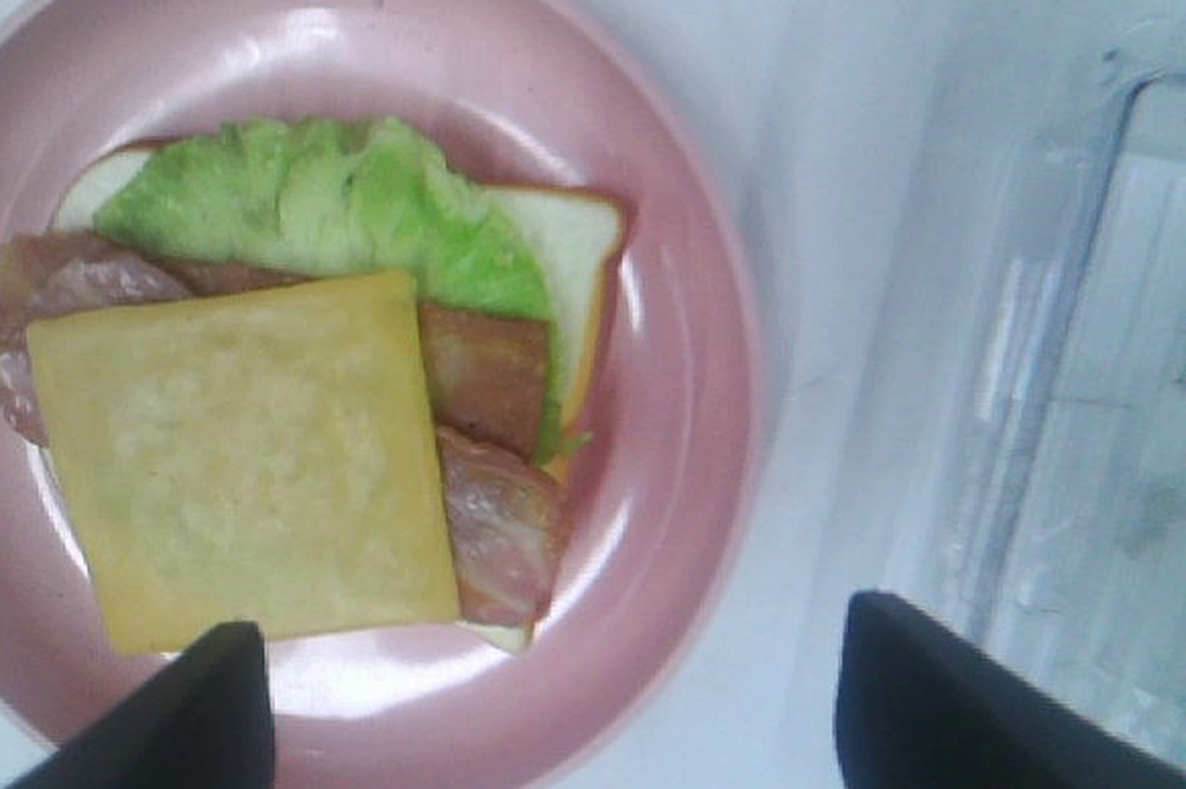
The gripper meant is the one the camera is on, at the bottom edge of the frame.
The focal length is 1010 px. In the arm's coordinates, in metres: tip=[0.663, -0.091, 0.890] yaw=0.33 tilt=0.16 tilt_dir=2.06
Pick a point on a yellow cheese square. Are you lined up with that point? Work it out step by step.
Yellow cheese square: at (243, 442)
Spot straight below the gripper: (558, 492)
Error right in the picture ≈ -0.070 m
Error up in the picture ≈ 0.009 m
Picture right, in the arm's axes = (cos(yaw), sin(yaw)) = (cos(0.33), sin(0.33)) = (0.946, 0.324)
Picture up, in the arm's axes = (-sin(yaw), cos(yaw)) = (-0.324, 0.946)
Move = error right × picture right + error up × picture up = -0.070 × (0.946, 0.324) + 0.009 × (-0.324, 0.946) = (-0.069, -0.014) m
New position = tip + move = (0.663, -0.091) + (-0.069, -0.014) = (0.594, -0.105) m
Length of the move = √((-0.069)² + (-0.014)²) = 0.070 m
Lined up (within 0.02 m)? 0.070 ≥ 0.02, so no
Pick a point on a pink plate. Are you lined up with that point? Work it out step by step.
Pink plate: at (409, 729)
Spot straight below the gripper: (558, 492)
Error right in the picture ≈ -0.036 m
Error up in the picture ≈ -0.071 m
Picture right, in the arm's axes = (cos(yaw), sin(yaw)) = (cos(0.33), sin(0.33)) = (0.946, 0.324)
Picture up, in the arm's axes = (-sin(yaw), cos(yaw)) = (-0.324, 0.946)
Move = error right × picture right + error up × picture up = -0.036 × (0.946, 0.324) + (-0.071) × (-0.324, 0.946) = (-0.011, -0.079) m
New position = tip + move = (0.663, -0.091) + (-0.011, -0.079) = (0.652, -0.170) m
Length of the move = √((-0.011)² + (-0.079)²) = 0.080 m
Lined up (within 0.02 m)? 0.080 ≥ 0.02, so no
